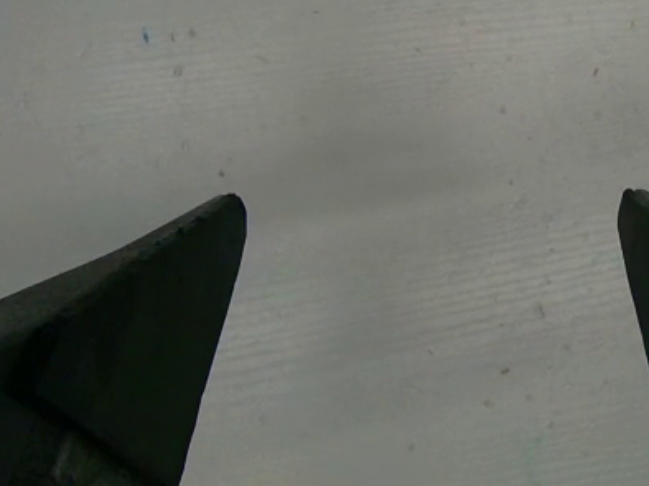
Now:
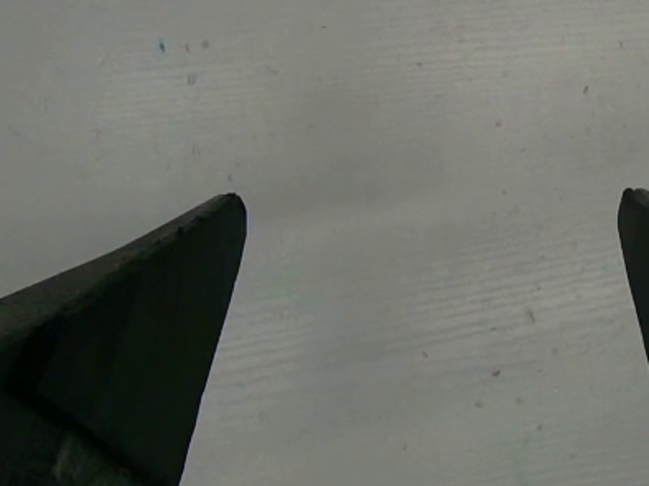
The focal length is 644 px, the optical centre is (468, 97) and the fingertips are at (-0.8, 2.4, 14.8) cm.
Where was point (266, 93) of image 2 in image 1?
[257, 83]
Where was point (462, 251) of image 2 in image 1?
[466, 245]
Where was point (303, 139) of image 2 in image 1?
[298, 131]
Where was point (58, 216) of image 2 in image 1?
[44, 216]
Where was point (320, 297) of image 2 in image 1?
[320, 295]
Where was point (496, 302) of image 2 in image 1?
[504, 297]
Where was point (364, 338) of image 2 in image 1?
[367, 337]
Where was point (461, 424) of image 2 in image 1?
[469, 423]
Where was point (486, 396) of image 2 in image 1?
[495, 394]
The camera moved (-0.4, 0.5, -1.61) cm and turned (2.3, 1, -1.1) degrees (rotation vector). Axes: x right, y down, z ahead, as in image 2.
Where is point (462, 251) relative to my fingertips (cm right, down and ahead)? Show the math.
In image 1: (466, 245)
Lens distortion: small
With the camera's turn undone = (466, 245) rotated by (-2.3, -1, 1.1) degrees = (452, 272)
Disparity in y = 272 − 251 = 21 px
Pixels from centre = 272 − 97 = 175 px
Depth = (focal length × move down − pixels from centre × move ahead) ÷ disparity = (644 × 0.5 − 175 × (-1.61)) ÷ 21 = (322 − (-281.75)) ÷ 21 = 603.75 ÷ 21 = 28.8 cm
Right of the camera = (x − centre x) × depth ÷ focal length = (462 − 468) × 28.8 ÷ 644 = -0.3 cm
Down from the camera = (y − centre y) × depth ÷ focal length = (251 − 97) × 28.8 ÷ 644 = 6.9 cm
From the fingertips = (right, down, depth) − fingertips = (-0.3, 6.9, 28.8) − (-0.8, 2.4, 14.8) = (0.5, 4.5, 14.0) cm
Between the fingers? no
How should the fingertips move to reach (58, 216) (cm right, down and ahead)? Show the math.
In image 1: (44, 216)
Lens distortion: small
With the camera's turn undone = (44, 216) rotated by (-2.3, -1, 1.1) degrees = (22, 236)
Disparity in x = 22 − 58 = -36 px
Pixels from centre = 22 − 468 = -446 px
Depth = (focal length × move right − pixels from centre × move ahead) ÷ disparity = (644 × (-0.4) − (-446) × (-1.61)) ÷ (-36) = (-257.6 − 718.06) ÷ (-36) = -975.66 ÷ (-36) = 27.1 cm
Right of the camera ≈ -17.5 cm
Down from the camera ≈ 5.1 cm
From the fingertips = (right, down, depth) − fingertips = (-17.5, 5.1, 27.1) − (-0.8, 2.4, 14.8) = (-16.7, 2.7, 12.3) cm
Between the fingers? no
